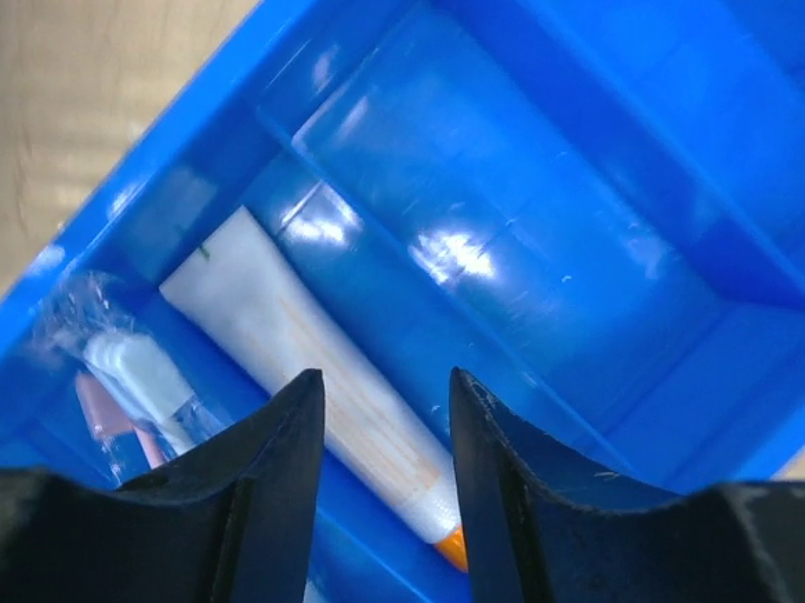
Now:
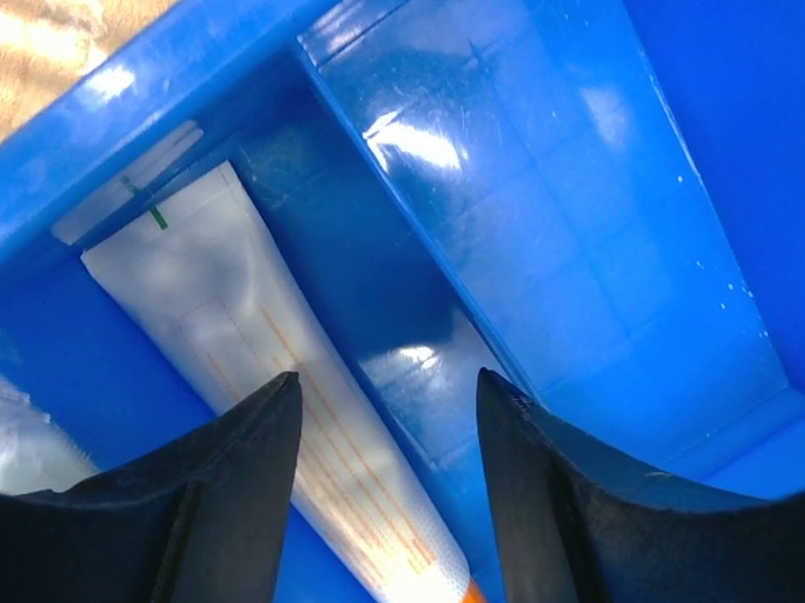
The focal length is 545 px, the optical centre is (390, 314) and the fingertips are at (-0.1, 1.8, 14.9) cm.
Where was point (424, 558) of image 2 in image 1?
[431, 474]
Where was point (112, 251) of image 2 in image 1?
[178, 281]
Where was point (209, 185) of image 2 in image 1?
[232, 224]
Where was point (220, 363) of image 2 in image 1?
[263, 349]
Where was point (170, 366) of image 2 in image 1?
[230, 359]
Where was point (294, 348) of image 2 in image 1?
[313, 335]
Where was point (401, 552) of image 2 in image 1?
[411, 471]
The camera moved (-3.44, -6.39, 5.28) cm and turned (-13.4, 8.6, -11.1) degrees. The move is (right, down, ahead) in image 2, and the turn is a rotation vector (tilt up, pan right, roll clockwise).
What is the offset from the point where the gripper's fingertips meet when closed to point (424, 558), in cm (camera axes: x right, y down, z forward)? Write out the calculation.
In image 1: (431, 474)
Lens distortion: small
Without the rotation = (431, 474) rotated by (13.4, -8.6, 11.1) degrees = (331, 340)
Disparity in y = 340 - 558 = -218 px
Pixels from centre = 340 - 314 = 26 px
Depth = (focal length * move down - pixels from centre * move ahead) / disparity = (545 * (-6.39) - 26 * 5.28) / (-218) = (-3482.55 - 137.28) / (-218) = -3619.83 / (-218) = 16.6 cm
Right of the camera = (x - centre x) * depth / focal length = (424 - 390) * 16.6 / 545 = 1.0 cm
Down from the camera = (y - centre y) * depth / focal length = (558 - 314) * 16.6 / 545 = 7.4 cm
Offset = (right, down, depth) - fingertips = (1.0, 7.4, 16.6) - (-0.1, 1.8, 14.9) = (1.1, 5.6, 1.7) cm
Between the fingers? no
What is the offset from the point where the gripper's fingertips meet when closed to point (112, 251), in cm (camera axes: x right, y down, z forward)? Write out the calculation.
In image 1: (178, 281)
Lens distortion: small
Without the rotation = (178, 281) rotated by (13.4, -8.6, 11.1) degrees = (88, 86)
Disparity in y = 86 - 251 = -165 px
Pixels from centre = 86 - 314 = -228 px
Depth = (focal length * move down - pixels from centre * move ahead) / disparity = (545 * (-6.39) - (-228) * 5.28) / (-165) = (-3482.55 - (-1203.84)) / (-165) = -2278.71 / (-165) = 13.8 cm
Right of the camera = (x - centre x) * depth / focal length = (112 - 390) * 13.8 / 545 = -7.0 cm
Down from the camera = (y - centre y) * depth / focal length = (251 - 314) * 13.8 / 545 = -1.6 cm
Offset = (right, down, depth) - fingertips = (-7.0, -1.6, 13.8) - (-0.1, 1.8, 14.9) = (-6.9, -3.4, -1.1) cm
Between the fingers? no
